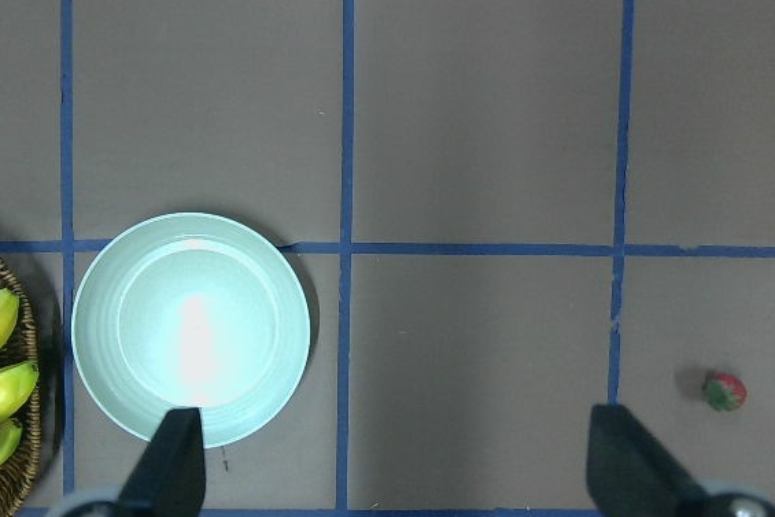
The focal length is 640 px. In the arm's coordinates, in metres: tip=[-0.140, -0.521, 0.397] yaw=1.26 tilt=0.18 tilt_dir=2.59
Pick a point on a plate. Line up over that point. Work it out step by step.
Plate: pixel (192, 316)
Spot straight below the gripper: (352, 297)
Gap right in the picture ≈ -0.136 m
Gap up in the picture ≈ -0.014 m
Picture right, in the arm's axes = (cos(yaw), sin(yaw)) = (cos(1.26), sin(1.26)) = (0.306, 0.952)
Picture up, in the arm's axes = (-sin(yaw), cos(yaw)) = (-0.952, 0.306)
Move = gap right * picture right + gap up * picture up = -0.136 * (0.306, 0.952) + (-0.014) * (-0.952, 0.306) = (-0.028, -0.134) m
Target = tip + move = (-0.140, -0.521) + (-0.028, -0.134) = (-0.168, -0.655) m
Length of the move = sqrt((-0.028)^2 + (-0.134)^2) = 0.137 m
Lined up before moving (within 0.02 m)? 0.137 >= 0.02, so no
